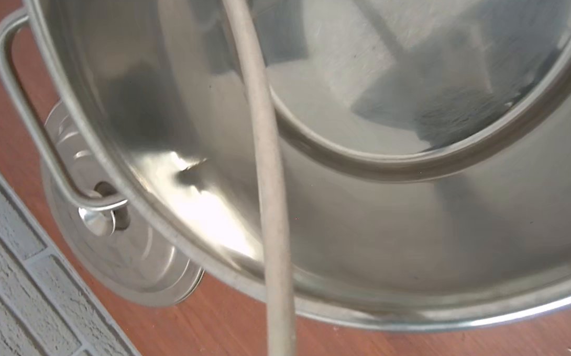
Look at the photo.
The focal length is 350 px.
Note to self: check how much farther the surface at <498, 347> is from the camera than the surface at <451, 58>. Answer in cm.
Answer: Roughly 5.7 centimetres
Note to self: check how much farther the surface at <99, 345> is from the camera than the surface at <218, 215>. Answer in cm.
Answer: Roughly 37.1 centimetres
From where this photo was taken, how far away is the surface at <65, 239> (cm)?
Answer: Roughly 48.0 centimetres
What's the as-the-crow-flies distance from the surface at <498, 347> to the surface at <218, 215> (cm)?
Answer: Roughly 26.3 centimetres
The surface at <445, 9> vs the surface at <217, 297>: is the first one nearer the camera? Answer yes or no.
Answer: Yes
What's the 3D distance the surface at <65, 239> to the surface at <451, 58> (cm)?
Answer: Roughly 50.2 centimetres
